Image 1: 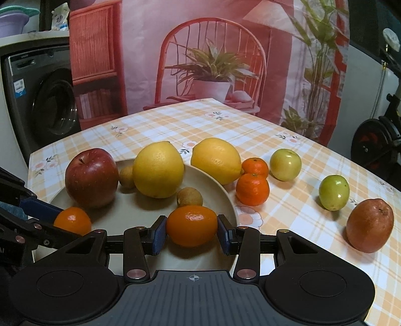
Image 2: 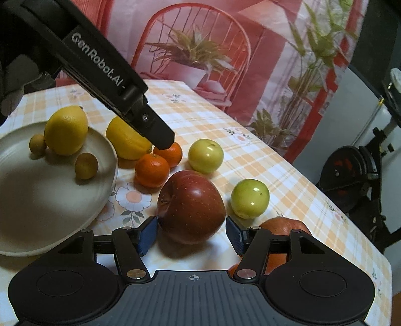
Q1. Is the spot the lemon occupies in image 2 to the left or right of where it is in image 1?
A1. left

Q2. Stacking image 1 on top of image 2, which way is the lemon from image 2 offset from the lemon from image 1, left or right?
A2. left

